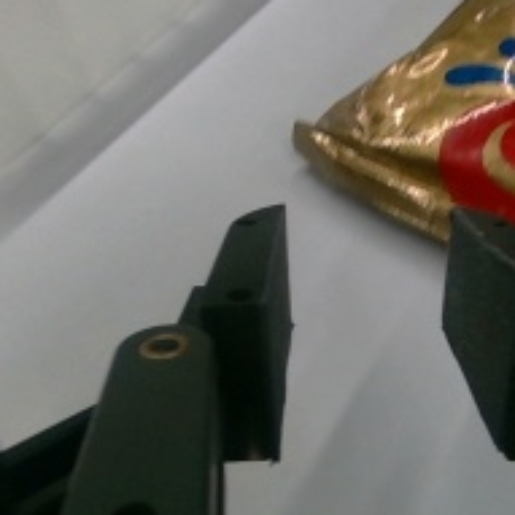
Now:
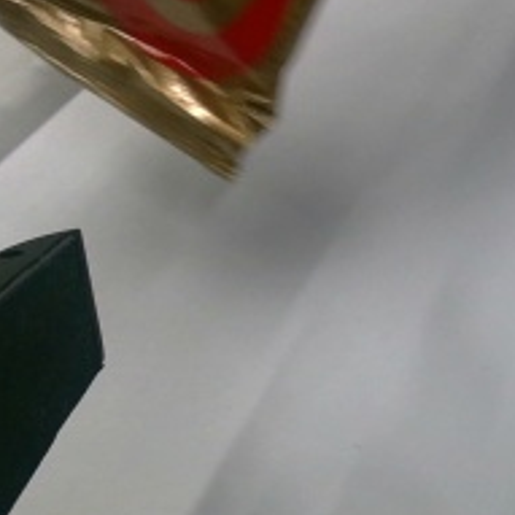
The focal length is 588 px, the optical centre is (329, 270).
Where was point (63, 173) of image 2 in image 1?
[251, 82]
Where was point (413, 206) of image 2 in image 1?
out of view
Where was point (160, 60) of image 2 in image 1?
moved
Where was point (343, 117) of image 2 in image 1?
hidden
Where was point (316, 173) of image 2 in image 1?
hidden
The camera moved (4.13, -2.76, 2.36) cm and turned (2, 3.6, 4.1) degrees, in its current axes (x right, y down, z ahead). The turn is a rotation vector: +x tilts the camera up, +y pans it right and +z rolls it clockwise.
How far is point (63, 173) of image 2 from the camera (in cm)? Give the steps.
Same point in image 1: (251, 82)
Lens distortion: small
Without the rotation = (251, 82) rotated by (-2, -3.6, -4.1) degrees = (201, 110)
Disparity in x = 201 - 63 = 138 px
Pixels from centre = 201 - 329 = -128 px
Depth = (focal length * move right - pixels from centre * move ahead) / disparity = (588 * 4.13 - (-128) * 2.36) / 138 = (2428.44 - (-302.08)) / 138 = 2730.52 / 138 = 19.8 cm
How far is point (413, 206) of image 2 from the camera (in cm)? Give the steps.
Same point in image 1: out of view, so can't triangulate
Depth: about 18.4 cm
